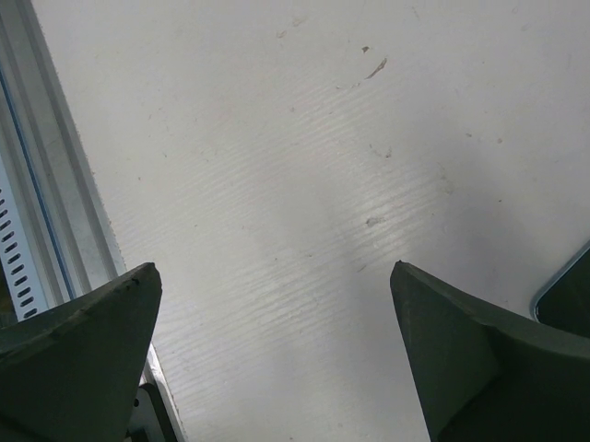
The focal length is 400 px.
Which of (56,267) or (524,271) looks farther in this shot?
(56,267)

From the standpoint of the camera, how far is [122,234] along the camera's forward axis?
1.038 feet

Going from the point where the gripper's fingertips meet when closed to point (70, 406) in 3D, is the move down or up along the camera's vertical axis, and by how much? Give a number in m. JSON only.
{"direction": "down", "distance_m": 0.021}

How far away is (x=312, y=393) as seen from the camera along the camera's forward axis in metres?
0.266

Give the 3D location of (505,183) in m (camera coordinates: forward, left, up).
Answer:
(0.238, -0.124, 0.022)

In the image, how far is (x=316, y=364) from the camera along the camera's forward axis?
266mm

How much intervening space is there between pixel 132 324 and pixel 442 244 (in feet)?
0.624

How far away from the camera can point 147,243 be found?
30.8 cm

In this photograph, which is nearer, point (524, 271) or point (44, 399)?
point (44, 399)

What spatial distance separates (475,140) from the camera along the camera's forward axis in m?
0.244

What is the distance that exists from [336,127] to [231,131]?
0.078 m

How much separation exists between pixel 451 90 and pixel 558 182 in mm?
81

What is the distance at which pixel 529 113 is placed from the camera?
0.776ft

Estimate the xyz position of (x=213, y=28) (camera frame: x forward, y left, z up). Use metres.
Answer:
(0.300, 0.062, 0.147)

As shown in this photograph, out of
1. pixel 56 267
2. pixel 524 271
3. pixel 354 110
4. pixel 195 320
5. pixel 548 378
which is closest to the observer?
pixel 548 378

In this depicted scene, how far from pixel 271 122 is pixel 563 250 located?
0.644 feet

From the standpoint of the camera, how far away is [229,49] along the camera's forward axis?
0.968 ft

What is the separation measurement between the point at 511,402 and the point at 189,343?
25.6cm

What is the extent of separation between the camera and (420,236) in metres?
0.250

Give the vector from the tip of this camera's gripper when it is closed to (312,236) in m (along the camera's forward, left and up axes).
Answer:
(0.121, -0.019, 0.009)

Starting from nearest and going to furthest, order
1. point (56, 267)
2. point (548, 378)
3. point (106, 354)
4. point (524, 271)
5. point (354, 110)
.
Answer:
point (548, 378)
point (106, 354)
point (524, 271)
point (354, 110)
point (56, 267)

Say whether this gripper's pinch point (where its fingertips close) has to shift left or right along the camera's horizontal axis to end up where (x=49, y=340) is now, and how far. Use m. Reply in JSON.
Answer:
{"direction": "left", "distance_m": 0.042}

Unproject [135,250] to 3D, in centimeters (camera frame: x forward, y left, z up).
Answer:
(31.2, 12.8, -2.3)

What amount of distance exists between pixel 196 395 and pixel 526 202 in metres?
0.257

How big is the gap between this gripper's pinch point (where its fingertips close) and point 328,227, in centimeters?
12.2

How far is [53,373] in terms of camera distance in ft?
0.252

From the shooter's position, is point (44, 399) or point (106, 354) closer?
point (44, 399)
